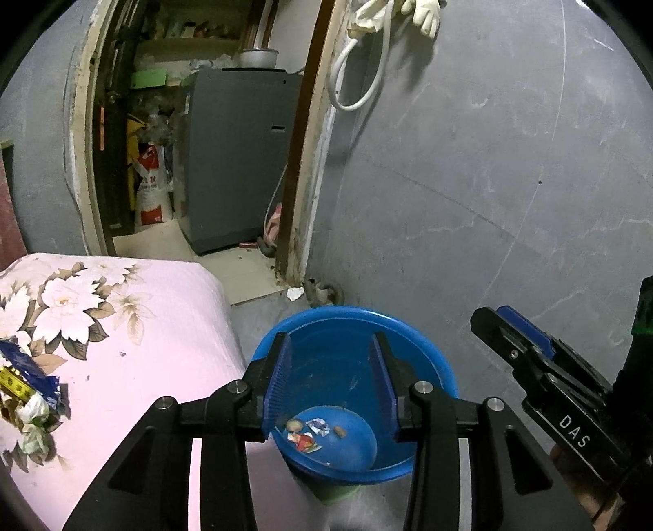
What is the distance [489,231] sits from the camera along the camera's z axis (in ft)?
1.61

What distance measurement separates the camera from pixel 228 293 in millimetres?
960

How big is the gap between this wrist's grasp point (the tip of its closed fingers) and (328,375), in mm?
364

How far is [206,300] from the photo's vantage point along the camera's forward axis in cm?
27.3

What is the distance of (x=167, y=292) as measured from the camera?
24.4cm

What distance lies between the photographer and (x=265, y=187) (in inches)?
43.41

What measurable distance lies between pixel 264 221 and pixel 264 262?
20.3 centimetres

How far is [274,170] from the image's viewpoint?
108.2 centimetres

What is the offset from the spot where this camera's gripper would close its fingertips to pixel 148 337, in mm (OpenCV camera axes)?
(-170, 24, 59)

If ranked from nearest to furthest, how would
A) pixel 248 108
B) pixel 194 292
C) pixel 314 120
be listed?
pixel 194 292, pixel 314 120, pixel 248 108

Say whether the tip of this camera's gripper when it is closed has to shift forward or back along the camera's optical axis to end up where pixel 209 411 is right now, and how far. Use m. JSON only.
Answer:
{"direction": "back", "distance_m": 0.068}

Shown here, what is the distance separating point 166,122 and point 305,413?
61.44 inches

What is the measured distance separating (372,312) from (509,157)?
45.9 cm

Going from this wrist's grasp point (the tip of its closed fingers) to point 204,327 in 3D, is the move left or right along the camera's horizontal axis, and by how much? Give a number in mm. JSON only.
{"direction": "left", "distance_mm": 126}

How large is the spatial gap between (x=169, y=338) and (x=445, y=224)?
625 millimetres

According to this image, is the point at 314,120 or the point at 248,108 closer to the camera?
the point at 314,120

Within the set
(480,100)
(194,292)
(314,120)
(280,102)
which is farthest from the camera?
(280,102)

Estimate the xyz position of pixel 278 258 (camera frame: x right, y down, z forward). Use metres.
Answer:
(-0.216, -0.072, 1.080)

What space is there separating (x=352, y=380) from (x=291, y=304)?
550mm

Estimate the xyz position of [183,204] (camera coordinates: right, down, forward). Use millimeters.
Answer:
(-696, -344, 1032)

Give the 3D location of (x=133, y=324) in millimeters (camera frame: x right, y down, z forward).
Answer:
(-192, 49, 190)

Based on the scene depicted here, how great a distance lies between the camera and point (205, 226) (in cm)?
104.0

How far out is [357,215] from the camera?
0.84 m

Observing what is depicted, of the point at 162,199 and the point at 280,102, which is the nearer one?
the point at 280,102

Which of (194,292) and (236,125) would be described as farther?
(236,125)

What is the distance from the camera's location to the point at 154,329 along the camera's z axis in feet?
0.65

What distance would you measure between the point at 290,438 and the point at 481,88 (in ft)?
2.90
